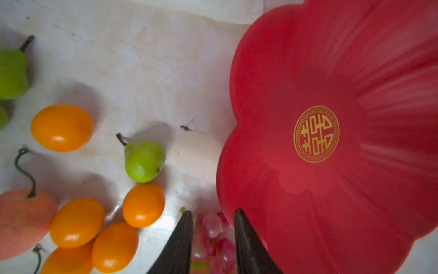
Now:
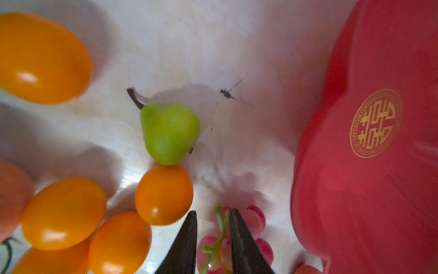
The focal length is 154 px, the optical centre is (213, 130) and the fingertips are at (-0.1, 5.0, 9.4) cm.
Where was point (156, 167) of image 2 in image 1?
[137, 185]
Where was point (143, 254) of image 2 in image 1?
[132, 252]
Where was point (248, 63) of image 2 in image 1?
[198, 105]
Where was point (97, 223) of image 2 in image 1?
[99, 229]
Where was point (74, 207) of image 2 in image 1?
[82, 217]
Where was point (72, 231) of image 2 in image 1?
[82, 234]
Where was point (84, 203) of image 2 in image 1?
[88, 214]
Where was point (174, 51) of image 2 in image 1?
[145, 106]
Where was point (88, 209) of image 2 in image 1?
[92, 219]
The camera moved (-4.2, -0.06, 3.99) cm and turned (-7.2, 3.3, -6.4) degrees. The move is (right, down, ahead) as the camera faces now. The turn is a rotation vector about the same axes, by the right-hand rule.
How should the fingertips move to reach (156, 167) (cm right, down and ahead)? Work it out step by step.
In image 1: (137, 185)
Lens distortion: small
Corrected for the turn = (137, 185) rotated by (7.2, -3.3, 6.4) degrees = (124, 156)
Shift in x = 124 - 156 = -32 px
Pixels from centre = 124 - 213 = -89 px
Depth = (focal length * move right - pixels from centre * move ahead) / shift = (154 * (-4.2) - (-89) * 3.99) / (-32) = (-646.8 - (-355.11)) / (-32) = -291.69 / (-32) = 9.1 cm
Right of the camera = (x - centre x) * depth / focal length = (156 - 213) * 9.1 / 154 = -3.4 cm
Down from the camera = (y - centre y) * depth / focal length = (167 - 130) * 9.1 / 154 = 2.2 cm
Offset = (right, down, depth) - fingertips = (-3.4, 2.2, 9.1) - (-0.1, 5.0, 9.4) = (-3.3, -2.8, -0.3) cm
Between the fingers? no
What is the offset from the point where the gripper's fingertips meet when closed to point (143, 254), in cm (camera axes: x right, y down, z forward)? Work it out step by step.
In image 1: (132, 252)
Lens distortion: small
Corrected for the turn = (132, 252) rotated by (7.2, -3.3, 6.4) degrees = (116, 217)
Shift in y = 217 - 254 = -37 px
Pixels from centre = 217 - 130 = 87 px
Depth = (focal length * move down - pixels from centre * move ahead) / shift = (154 * (-0.06) - 87 * 3.99) / (-37) = (-9.24 - 347.13) / (-37) = -356.37 / (-37) = 9.6 cm
Right of the camera: about -4.3 cm
Down from the camera: about 7.3 cm
Offset = (right, down, depth) - fingertips = (-4.3, 7.3, 9.6) - (-0.1, 5.0, 9.4) = (-4.2, 2.3, 0.2) cm
Between the fingers? no
